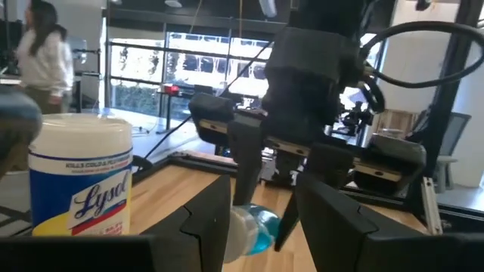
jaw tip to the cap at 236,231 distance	0.025 m
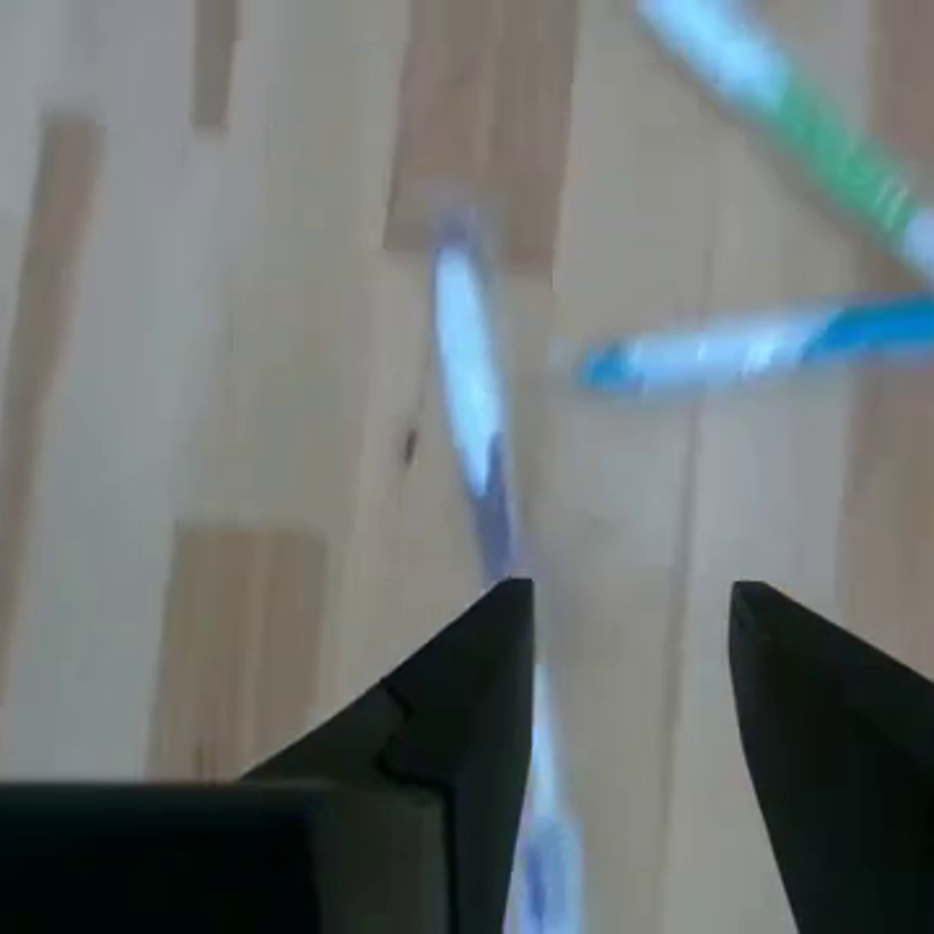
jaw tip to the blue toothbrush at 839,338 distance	0.154 m
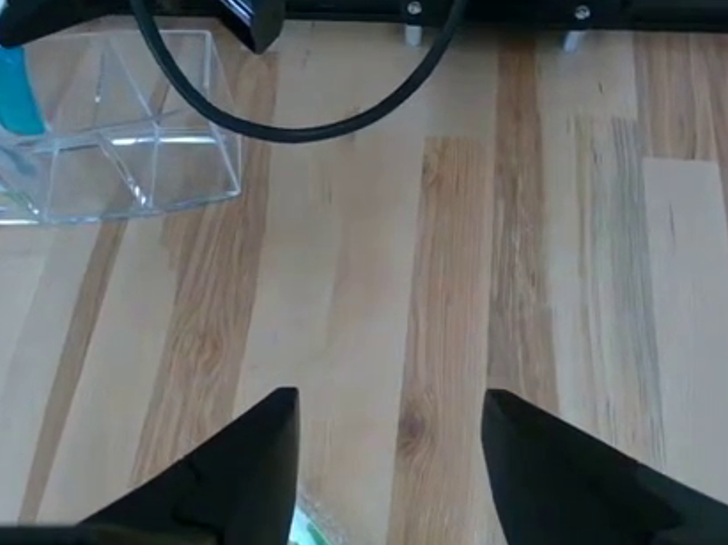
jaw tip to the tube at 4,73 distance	0.245 m
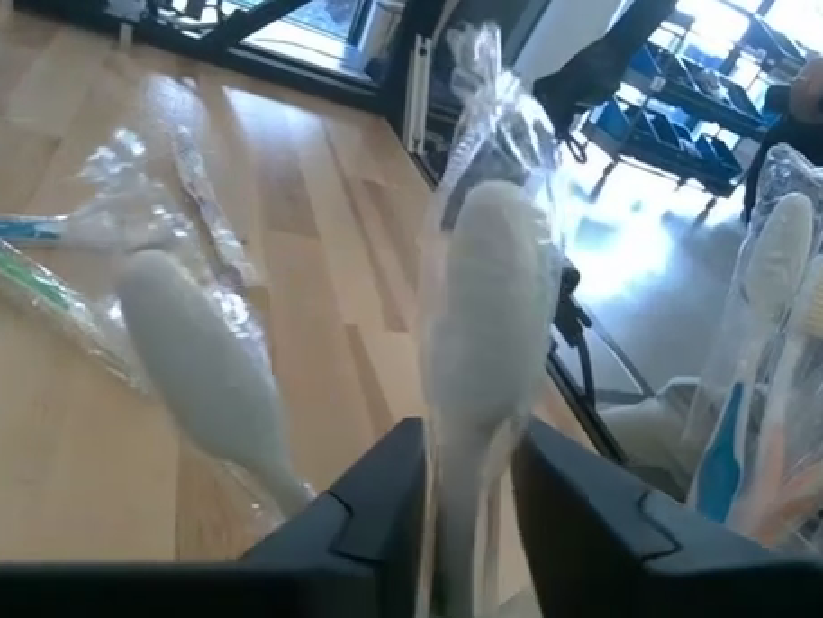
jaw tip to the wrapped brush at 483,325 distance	0.025 m
